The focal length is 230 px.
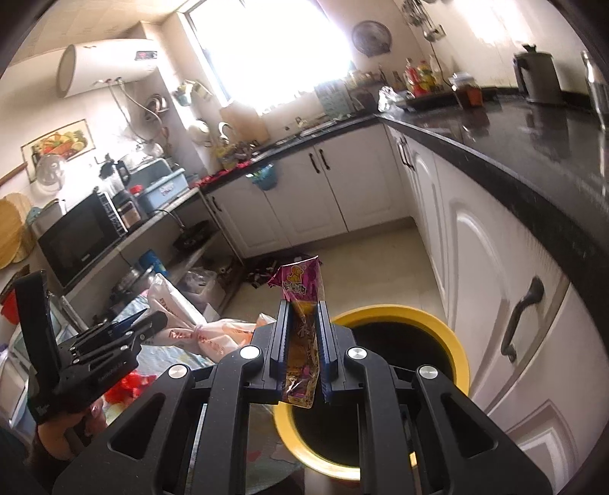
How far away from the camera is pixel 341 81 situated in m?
1.395

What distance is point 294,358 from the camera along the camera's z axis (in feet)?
0.374

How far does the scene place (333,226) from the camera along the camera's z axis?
150.7cm

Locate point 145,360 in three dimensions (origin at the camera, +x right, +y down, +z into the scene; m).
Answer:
(-0.354, 0.248, 0.394)

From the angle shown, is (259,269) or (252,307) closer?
(252,307)

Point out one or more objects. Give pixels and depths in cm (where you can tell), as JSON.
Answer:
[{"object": "black counter", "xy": [514, 145]}, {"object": "bag", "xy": [213, 335], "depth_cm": 18.1}, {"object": "yellow bin", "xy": [453, 339], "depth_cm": 24.9}]

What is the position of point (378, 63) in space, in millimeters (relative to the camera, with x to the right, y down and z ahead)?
(552, -1358, 1229)

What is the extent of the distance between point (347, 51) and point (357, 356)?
196.4 centimetres

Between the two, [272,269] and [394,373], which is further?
[272,269]

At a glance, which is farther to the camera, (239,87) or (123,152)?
(239,87)

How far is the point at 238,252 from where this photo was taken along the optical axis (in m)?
1.786

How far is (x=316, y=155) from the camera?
125.0 cm

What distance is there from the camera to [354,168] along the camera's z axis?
124.7 centimetres

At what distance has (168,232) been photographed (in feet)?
5.283

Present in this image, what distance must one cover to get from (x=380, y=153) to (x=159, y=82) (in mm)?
1877

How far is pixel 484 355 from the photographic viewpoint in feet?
0.900

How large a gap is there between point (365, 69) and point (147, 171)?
1.757m

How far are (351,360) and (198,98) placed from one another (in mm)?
2324
